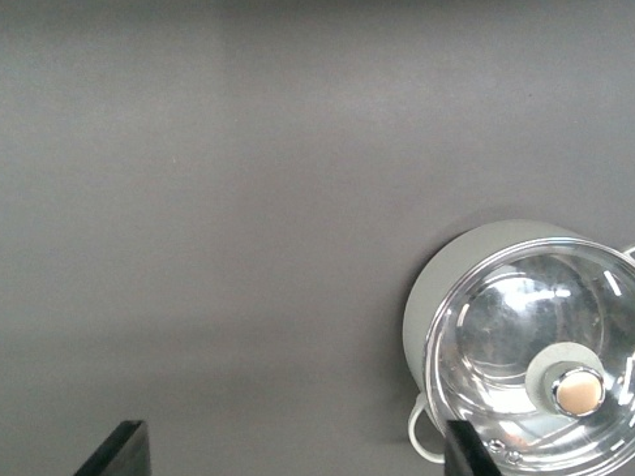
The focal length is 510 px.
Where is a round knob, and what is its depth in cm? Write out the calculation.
Location: (574, 391)
Edges: (561, 410), (597, 375)
Apparent size = √((597 - 561)² + (410 - 375)²) = 50 px
True size ≈ 4.1 cm
Distance = focal length × true size / apparent size = 510 × 4.1 / 50 = 41.8 cm
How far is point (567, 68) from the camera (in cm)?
54.8
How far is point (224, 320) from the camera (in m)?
0.601
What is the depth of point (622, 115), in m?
0.557
